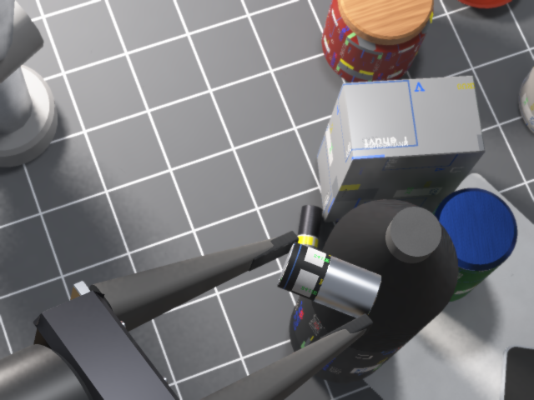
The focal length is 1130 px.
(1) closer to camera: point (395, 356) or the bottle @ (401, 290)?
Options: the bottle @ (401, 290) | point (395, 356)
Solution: the bottle @ (401, 290)
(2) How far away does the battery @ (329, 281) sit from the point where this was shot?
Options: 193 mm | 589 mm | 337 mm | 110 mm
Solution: 589 mm
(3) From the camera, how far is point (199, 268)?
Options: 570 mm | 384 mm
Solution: 570 mm
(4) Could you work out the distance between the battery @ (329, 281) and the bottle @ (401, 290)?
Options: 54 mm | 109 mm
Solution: 109 mm
